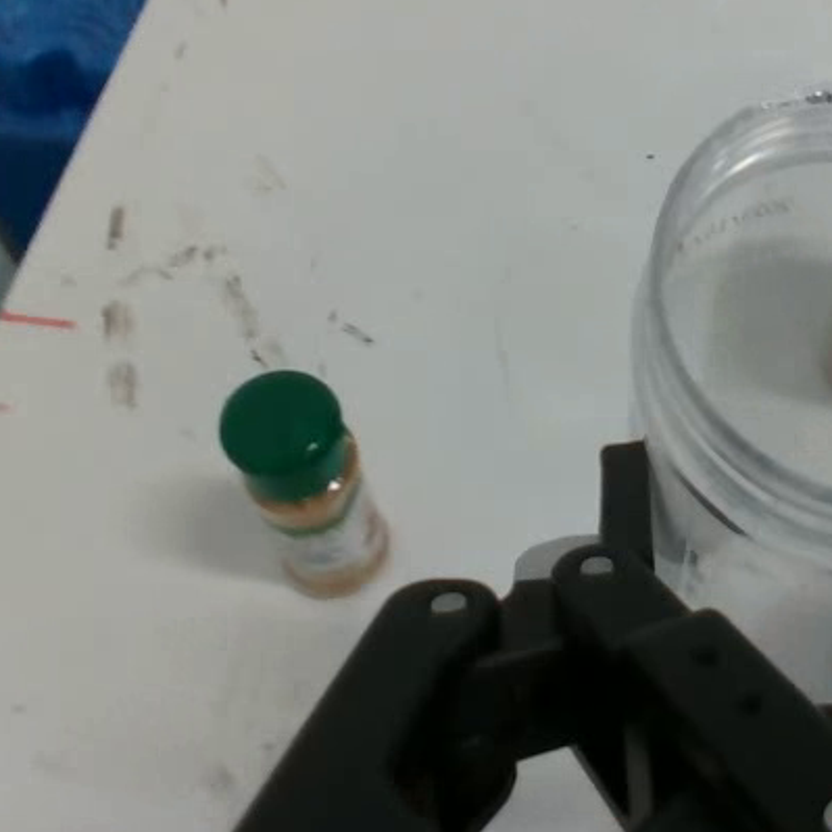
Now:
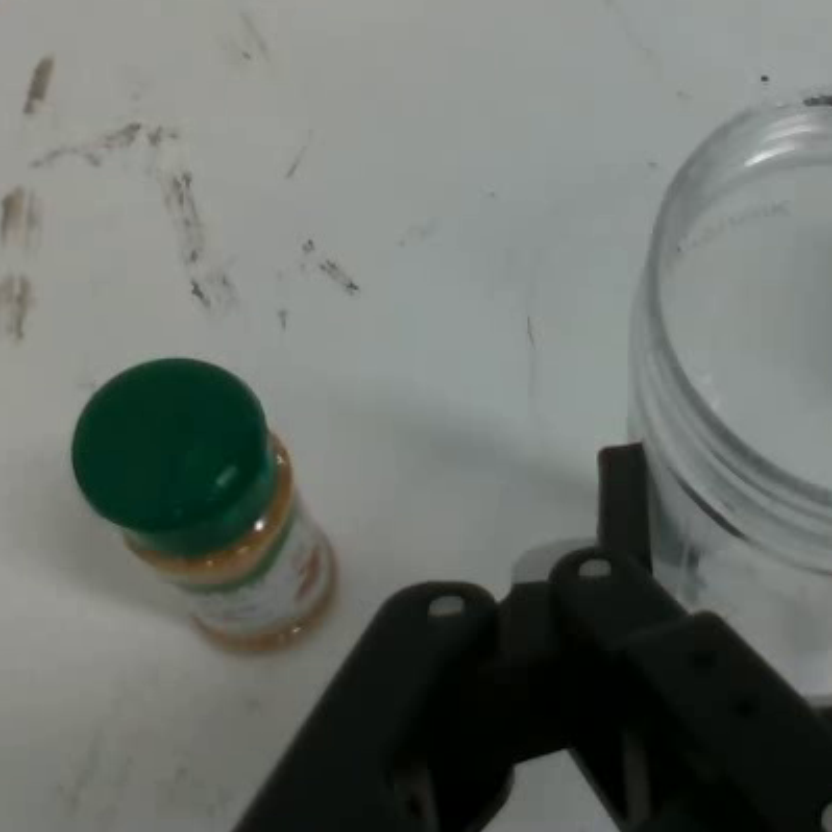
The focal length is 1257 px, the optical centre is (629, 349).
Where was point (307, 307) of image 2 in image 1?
[338, 359]
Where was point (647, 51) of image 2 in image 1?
[563, 147]
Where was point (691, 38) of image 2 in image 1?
[594, 134]
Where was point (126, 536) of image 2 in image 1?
[252, 489]
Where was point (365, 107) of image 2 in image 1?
[360, 213]
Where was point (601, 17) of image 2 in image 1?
[526, 127]
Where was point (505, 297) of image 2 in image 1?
[481, 333]
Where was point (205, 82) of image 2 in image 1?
[239, 210]
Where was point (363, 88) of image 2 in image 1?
[357, 200]
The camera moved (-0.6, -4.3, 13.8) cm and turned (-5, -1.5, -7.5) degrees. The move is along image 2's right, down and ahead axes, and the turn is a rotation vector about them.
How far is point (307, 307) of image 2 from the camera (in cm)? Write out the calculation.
Same point in image 1: (338, 359)
Lens distortion: small
Without the rotation = (338, 359) rotated by (5, 1.5, 7.5) degrees = (380, 214)
Shift in y = 214 − 307 = -93 px
Pixels from centre = 214 − 349 = -135 px
Depth = (focal length × move down − pixels from centre × move ahead) ÷ shift = (1257 × (-4.3) − (-135) × 13.8) ÷ (-93) = (-5405.1 − (-1863)) ÷ (-93) = -3542.1 ÷ (-93) = 38.1 cm
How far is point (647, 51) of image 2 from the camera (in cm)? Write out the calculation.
Same point in image 1: (563, 147)
Lens distortion: small
Without the rotation = (563, 147) rotated by (5, 1.5, 7.5) degrees = (630, 28)
Shift in y = 28 − 51 = -23 px
Pixels from centre = 28 − 349 = -321 px
Depth = (focal length × move down − pixels from centre × move ahead) ÷ shift = (1257 × (-4.3) − (-321) × 13.8) ÷ (-23) = (-5405.1 − (-4429.8)) ÷ (-23) = -975.3 ÷ (-23) = 42.4 cm
